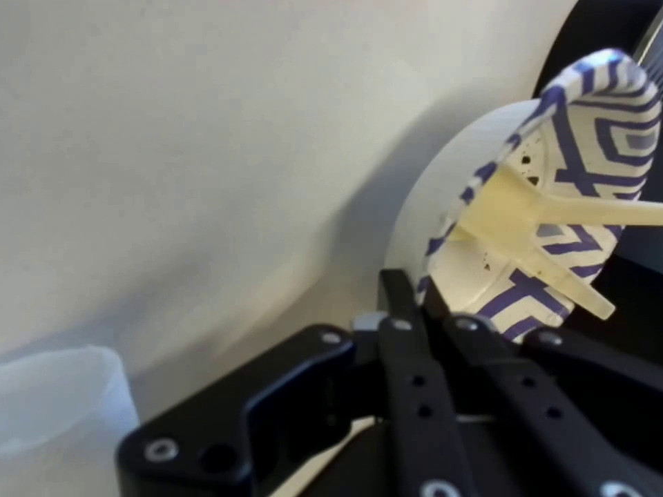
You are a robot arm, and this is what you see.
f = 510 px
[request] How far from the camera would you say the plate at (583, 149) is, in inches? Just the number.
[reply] 8.2
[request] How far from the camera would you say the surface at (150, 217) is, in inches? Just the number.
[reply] 4.6
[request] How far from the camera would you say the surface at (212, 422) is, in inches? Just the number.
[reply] 3.6
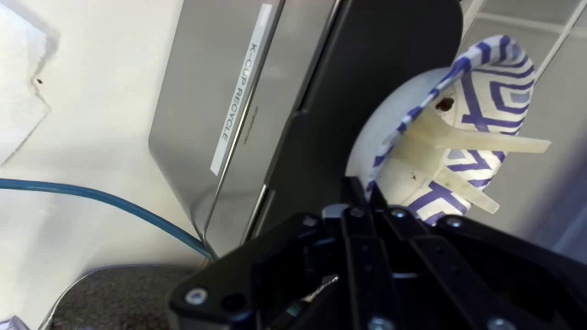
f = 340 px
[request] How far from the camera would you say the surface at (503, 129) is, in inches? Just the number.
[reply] 8.2
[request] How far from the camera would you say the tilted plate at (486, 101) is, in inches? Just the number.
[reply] 7.9
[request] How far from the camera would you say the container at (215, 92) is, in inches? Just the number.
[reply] 9.9
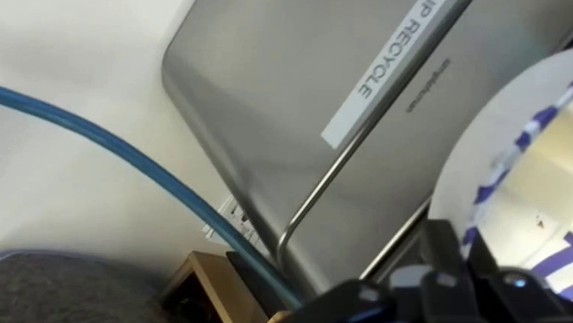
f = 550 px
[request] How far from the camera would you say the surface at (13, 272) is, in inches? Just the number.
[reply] 15.0
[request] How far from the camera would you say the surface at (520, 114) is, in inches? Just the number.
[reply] 5.8
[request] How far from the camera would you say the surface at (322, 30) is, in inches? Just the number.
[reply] 10.6
